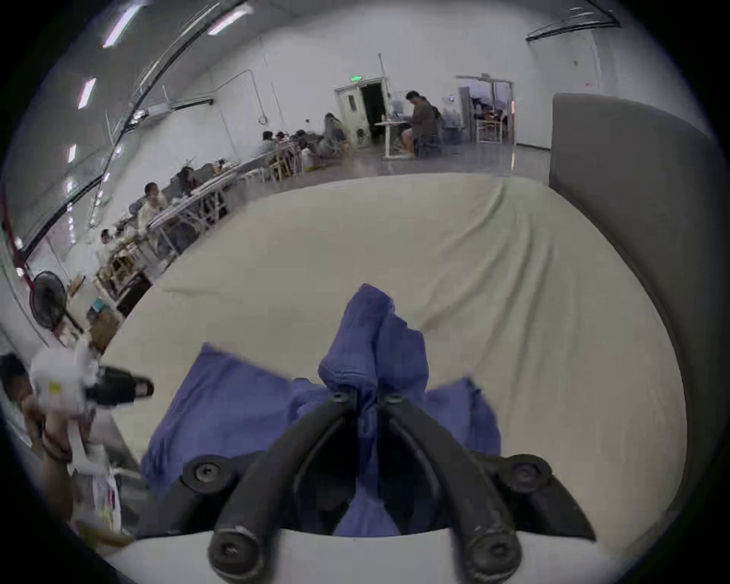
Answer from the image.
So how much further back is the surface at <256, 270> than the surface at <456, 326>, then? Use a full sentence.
Seen from the camera, the surface at <256, 270> lies further off than the surface at <456, 326> by about 25 cm.
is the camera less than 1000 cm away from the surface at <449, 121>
yes
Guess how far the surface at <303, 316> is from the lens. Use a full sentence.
From the lens, the surface at <303, 316> is about 42 cm away.
